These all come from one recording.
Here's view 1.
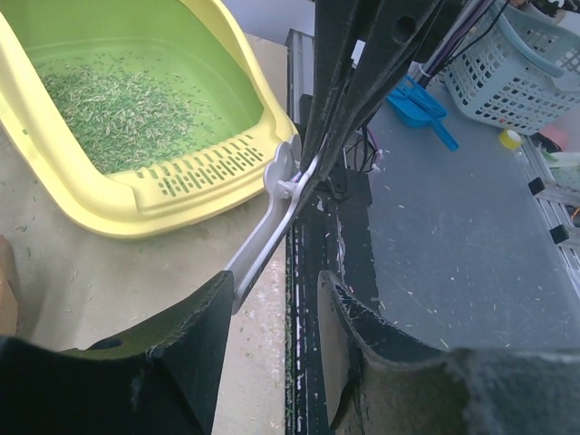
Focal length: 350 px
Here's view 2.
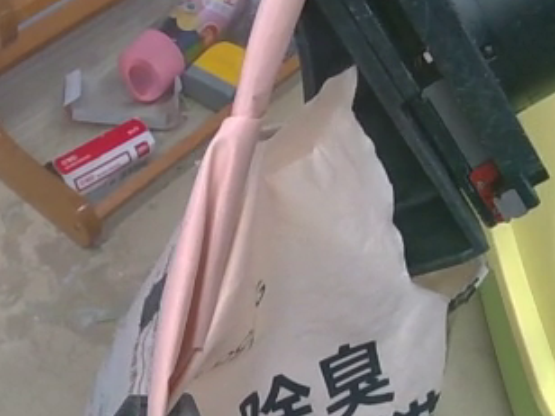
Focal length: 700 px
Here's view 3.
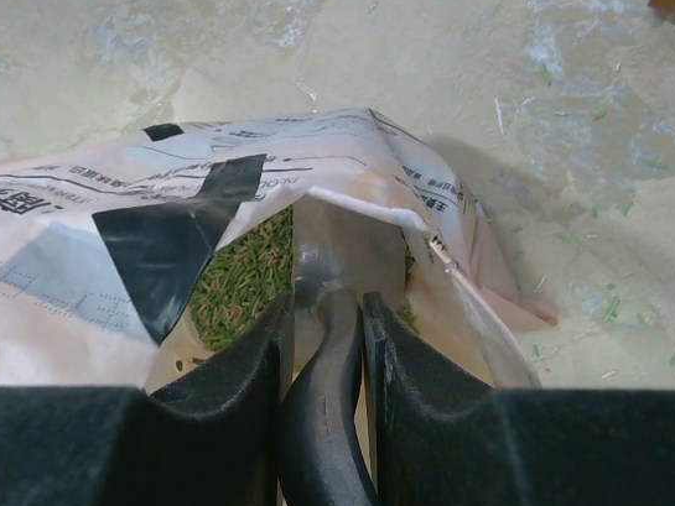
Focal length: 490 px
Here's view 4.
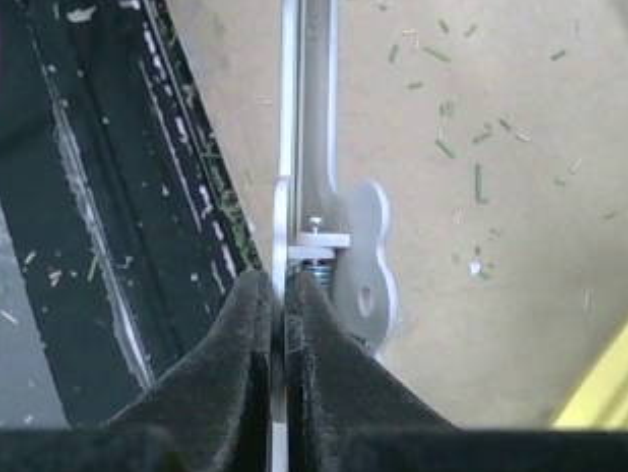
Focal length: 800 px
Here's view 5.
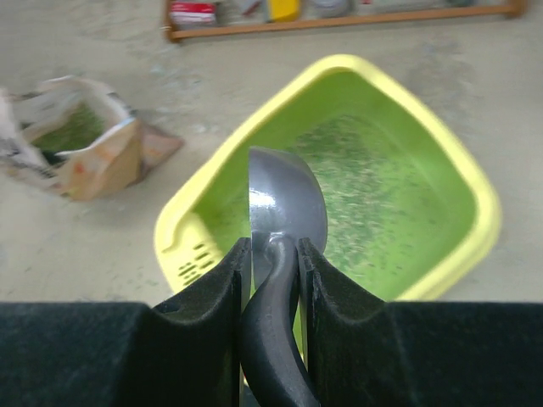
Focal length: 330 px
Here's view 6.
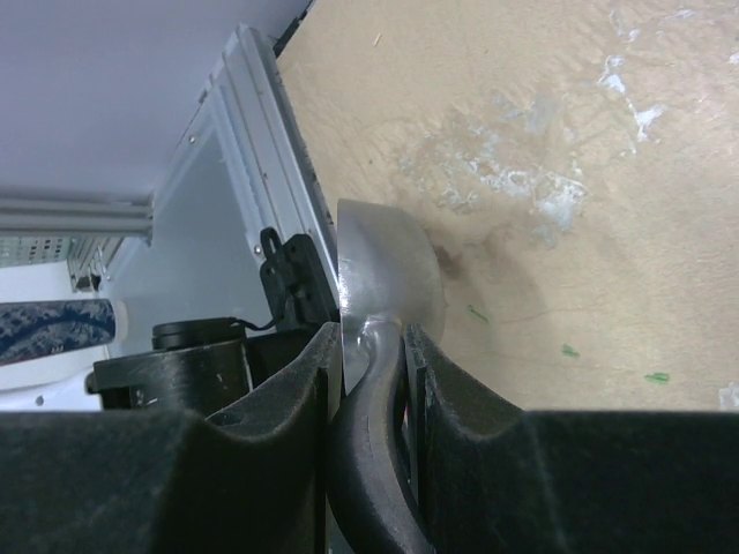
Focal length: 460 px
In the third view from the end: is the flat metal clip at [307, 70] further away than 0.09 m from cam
yes
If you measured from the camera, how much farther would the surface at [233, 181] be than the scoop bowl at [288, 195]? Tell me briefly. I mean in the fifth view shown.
Roughly 0.301 m.
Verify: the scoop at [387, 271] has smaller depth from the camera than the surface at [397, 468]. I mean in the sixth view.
no
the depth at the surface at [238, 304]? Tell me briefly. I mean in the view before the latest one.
0.099 m from the camera.
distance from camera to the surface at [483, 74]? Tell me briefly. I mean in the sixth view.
I'd estimate 0.243 m.
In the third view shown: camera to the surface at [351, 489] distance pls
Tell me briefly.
0.077 m from the camera.
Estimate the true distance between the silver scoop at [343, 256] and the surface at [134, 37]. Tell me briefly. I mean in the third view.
They're about 0.318 m apart.
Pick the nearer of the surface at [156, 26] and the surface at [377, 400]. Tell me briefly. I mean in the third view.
The surface at [377, 400], it seems.
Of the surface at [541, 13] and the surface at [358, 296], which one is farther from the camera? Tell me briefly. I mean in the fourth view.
I think the surface at [541, 13].
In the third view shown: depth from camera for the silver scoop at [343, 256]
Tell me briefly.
0.156 m.
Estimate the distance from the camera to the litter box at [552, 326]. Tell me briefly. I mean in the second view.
0.347 m, roughly.
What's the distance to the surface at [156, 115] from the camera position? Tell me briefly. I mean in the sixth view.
Its depth is about 0.449 m.
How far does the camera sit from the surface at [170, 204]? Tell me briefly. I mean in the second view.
It's roughly 0.485 m from the lens.
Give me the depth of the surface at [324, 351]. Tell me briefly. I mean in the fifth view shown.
I'd say 0.070 m.
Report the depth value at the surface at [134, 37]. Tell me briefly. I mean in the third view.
It's about 0.373 m away.
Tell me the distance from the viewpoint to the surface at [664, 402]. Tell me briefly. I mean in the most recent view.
Estimated at 0.194 m.
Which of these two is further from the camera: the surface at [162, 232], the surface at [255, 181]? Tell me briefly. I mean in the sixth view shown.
I'd go with the surface at [162, 232].
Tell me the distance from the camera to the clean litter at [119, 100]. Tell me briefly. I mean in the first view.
Somewhere near 0.445 m.
